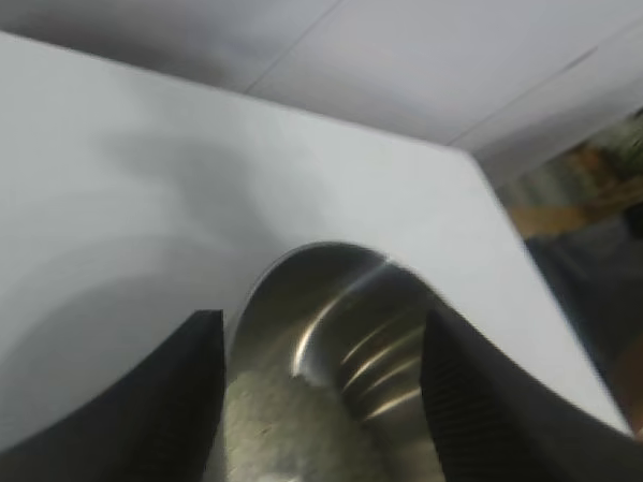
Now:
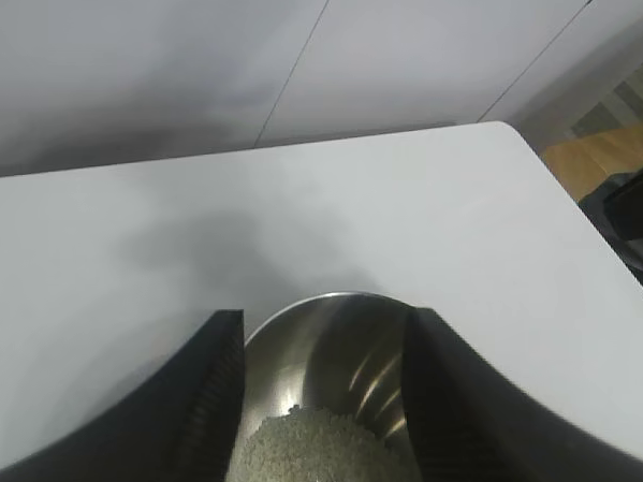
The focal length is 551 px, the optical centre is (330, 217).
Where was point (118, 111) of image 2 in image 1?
[122, 4]
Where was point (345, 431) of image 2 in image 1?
[325, 402]
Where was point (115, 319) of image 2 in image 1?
[87, 219]
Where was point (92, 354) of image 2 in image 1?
[56, 250]
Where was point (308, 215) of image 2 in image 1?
[297, 178]
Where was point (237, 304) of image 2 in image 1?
[221, 244]
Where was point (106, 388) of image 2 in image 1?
[67, 292]
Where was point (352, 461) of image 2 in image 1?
[330, 436]
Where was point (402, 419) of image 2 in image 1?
[385, 401]
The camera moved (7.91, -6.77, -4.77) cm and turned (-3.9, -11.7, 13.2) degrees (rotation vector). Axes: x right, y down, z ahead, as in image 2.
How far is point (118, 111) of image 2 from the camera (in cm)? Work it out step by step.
Same point in image 1: (122, 4)
Lens distortion: small
With the camera's turn undone = (122, 4) rotated by (3.9, 11.7, -13.2) degrees = (194, 14)
Disparity in y = 14 - 111 = -97 px
Pixels from centre = 14 - 217 = -203 px
Depth = (focal length × move down - pixels from centre × move ahead) / disparity = (551 × (-6.77) - (-203) × (-4.77)) / (-97) = (-3730.27 - 968.31) / (-97) = -4698.58 / (-97) = 48.4 cm
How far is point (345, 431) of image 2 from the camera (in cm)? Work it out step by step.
Same point in image 1: (325, 402)
Lens distortion: small
With the camera's turn undone = (325, 402) rotated by (3.9, 11.7, -13.2) degrees = (476, 349)
Disparity in x = 476 - 345 = 131 px
Pixels from centre = 476 - 330 = 146 px
Depth = (focal length × move right - pixels from centre × move ahead) / disparity = (551 × 7.91 - 146 × (-4.77)) / 131 = (4358.41 - (-696.42)) / 131 = 5054.83 / 131 = 38.6 cm
